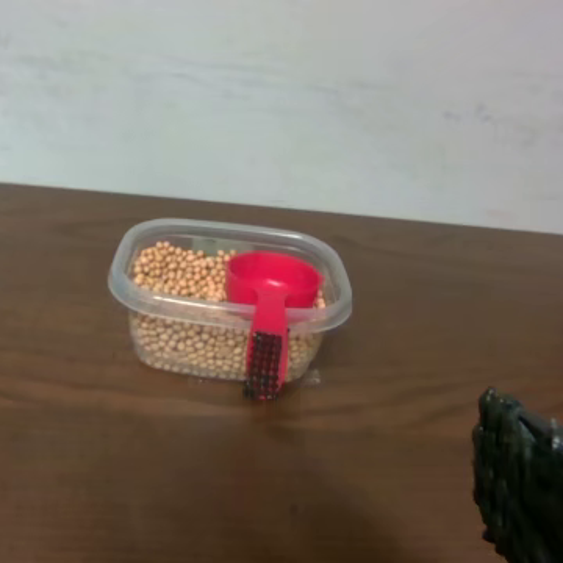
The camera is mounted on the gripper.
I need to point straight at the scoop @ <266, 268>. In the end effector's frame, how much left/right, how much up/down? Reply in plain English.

Move 4 cm right and 7 cm down.

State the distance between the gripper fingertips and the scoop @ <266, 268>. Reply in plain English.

Distance is 27 cm.

